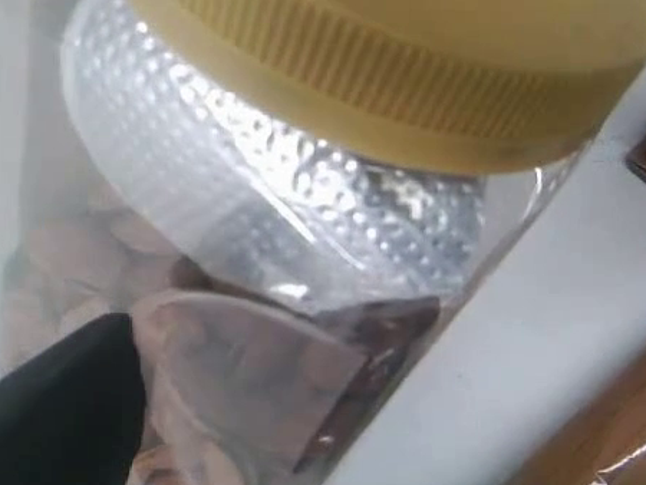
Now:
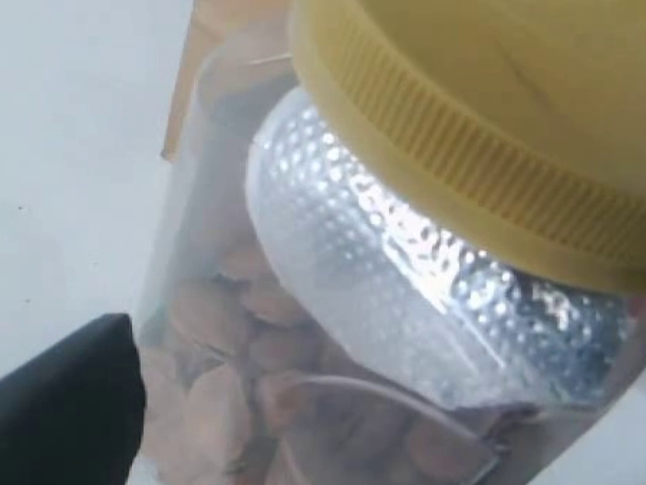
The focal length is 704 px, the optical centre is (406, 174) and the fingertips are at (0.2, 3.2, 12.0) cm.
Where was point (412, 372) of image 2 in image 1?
[265, 279]
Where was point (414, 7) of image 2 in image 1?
out of view
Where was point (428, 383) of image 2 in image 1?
[283, 289]
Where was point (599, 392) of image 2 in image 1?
[458, 279]
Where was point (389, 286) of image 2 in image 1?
[226, 186]
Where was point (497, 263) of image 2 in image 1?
[339, 152]
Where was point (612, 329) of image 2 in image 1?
[469, 214]
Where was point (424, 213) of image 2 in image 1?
[253, 102]
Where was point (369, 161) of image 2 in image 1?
[185, 48]
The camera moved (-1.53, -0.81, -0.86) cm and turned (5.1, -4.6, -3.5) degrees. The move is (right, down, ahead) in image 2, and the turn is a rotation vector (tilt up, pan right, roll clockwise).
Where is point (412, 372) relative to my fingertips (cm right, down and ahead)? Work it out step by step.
Match in image 1: (265, 279)
Lens distortion: small
Without the rotation = (265, 279) rotated by (-5.1, 4.6, 3.5) degrees = (313, 335)
Parallax in x = 313 - 412 = -99 px
Pixels from centre = 313 - 406 = -93 px
Depth = (focal length * move right - pixels from centre * move ahead) / parallax = (704 * (-1.53) - (-93) * (-0.86)) / (-99) = (-1077.12 - 79.98) / (-99) = -1157.1 / (-99) = 11.7 cm
Right of the camera = (x - centre x) * depth / focal length = (412 - 406) * 11.7 / 704 = 0.1 cm
Down from the camera = (y - centre y) * depth / focal length = (372 - 174) * 11.7 / 704 = 3.3 cm
From the fingertips = (right, down, depth) - fingertips = (0.1, 3.3, 11.7) - (0.2, 3.2, 12.0) = (-0.1, 0.1, -0.3) cm
If I closed now, would that point be between the fingertips? yes
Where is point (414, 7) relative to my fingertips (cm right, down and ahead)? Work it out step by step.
Match in image 1: out of view, so can't triangulate
Depth by eye ~ 10.0 cm
Right of the camera = (x - centre x) * depth / focal length = (414 - 406) * 10.0 / 704 = 0.1 cm
Down from the camera = (y - centre y) * depth / focal length = (7 - 174) * 10.0 / 704 = -2.4 cm
From the fingertips = (right, down, depth) - fingertips = (0.1, -2.4, 10.0) - (0.2, 3.2, 12.0) = (-0.1, -5.6, -2.0) cm
If I closed now, would that point be between the fingertips? no
